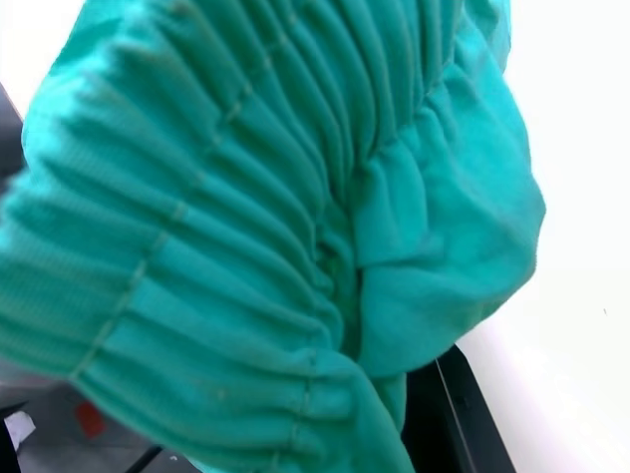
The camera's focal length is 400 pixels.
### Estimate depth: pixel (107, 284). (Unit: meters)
0.077 m.

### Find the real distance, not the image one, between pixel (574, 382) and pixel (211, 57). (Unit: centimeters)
23.5 cm.

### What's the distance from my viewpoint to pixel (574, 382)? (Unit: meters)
0.209 m.

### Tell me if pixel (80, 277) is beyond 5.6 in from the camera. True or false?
False.

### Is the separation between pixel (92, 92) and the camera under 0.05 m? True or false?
False.

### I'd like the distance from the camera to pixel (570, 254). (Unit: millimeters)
220 mm.

